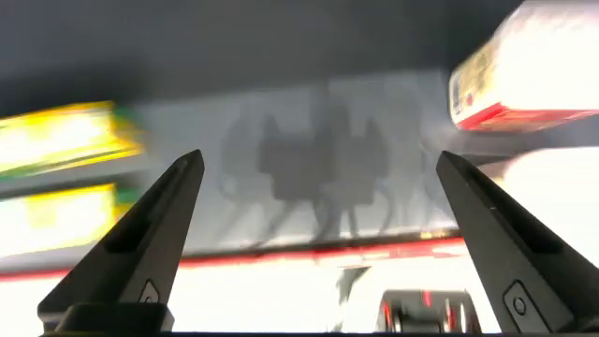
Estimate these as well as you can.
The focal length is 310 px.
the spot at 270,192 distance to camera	10.0 inches
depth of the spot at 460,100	9.2 inches
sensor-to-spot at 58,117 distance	8.7 inches
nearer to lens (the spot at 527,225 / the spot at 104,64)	The spot at 527,225
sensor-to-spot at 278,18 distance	10.5 inches
